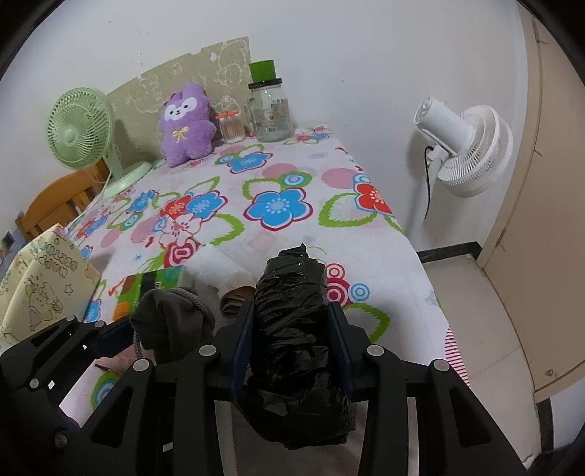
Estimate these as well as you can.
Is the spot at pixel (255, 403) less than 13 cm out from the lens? yes
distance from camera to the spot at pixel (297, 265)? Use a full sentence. The image puts the spot at pixel (297, 265) at a depth of 12.6 cm.
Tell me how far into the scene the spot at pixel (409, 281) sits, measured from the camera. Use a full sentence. The spot at pixel (409, 281) appears at a camera distance of 16.4 cm.
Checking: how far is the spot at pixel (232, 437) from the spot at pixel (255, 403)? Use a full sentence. The spot at pixel (232, 437) and the spot at pixel (255, 403) sit about 6.1 cm from each other.
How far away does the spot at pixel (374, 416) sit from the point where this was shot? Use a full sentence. Along the camera's viewing axis, the spot at pixel (374, 416) is 4.8 cm out.
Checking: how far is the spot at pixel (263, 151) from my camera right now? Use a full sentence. The depth of the spot at pixel (263, 151) is 41.5 cm.
